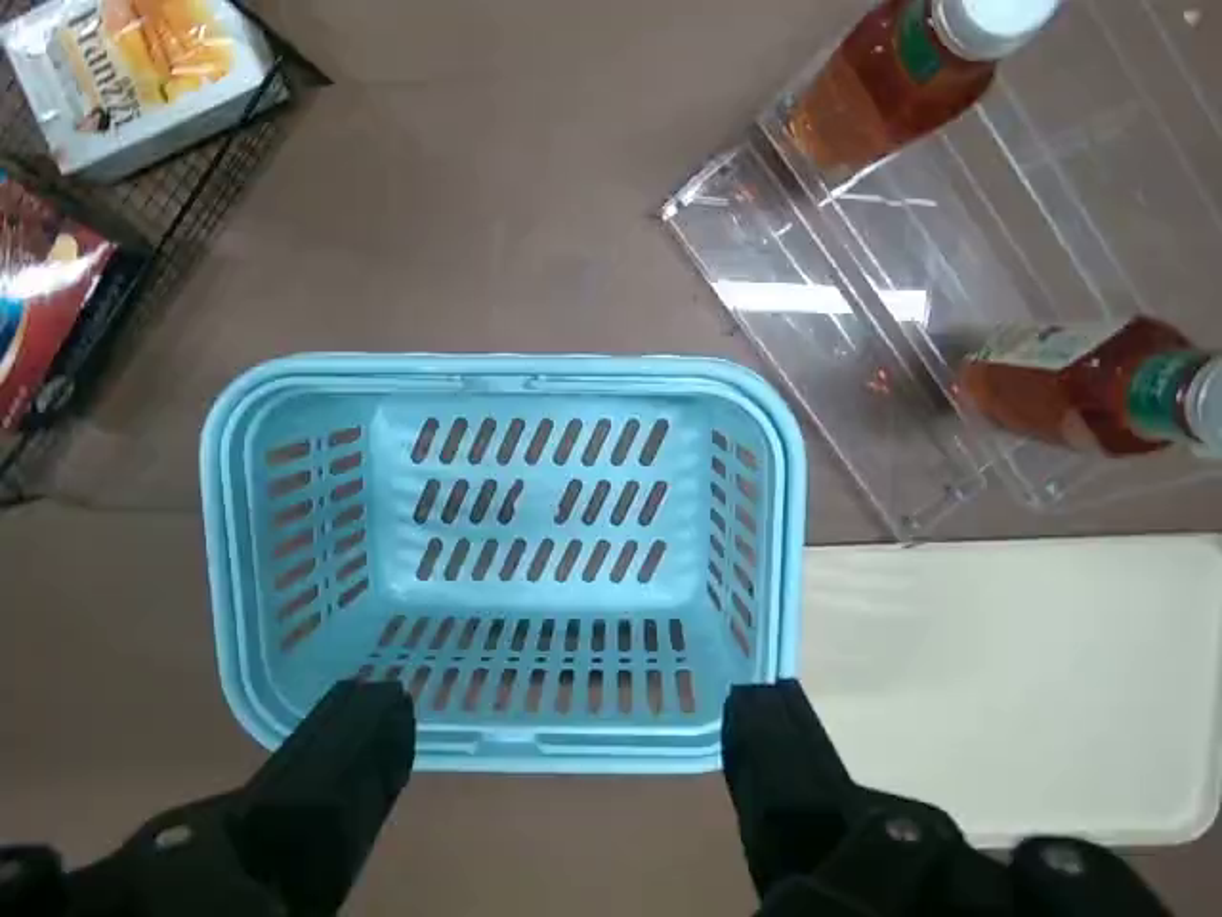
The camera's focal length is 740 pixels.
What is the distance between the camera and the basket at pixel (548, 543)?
58.2cm.

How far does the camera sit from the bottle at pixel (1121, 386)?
33.9cm.

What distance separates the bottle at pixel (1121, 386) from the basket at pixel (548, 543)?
38.8cm.

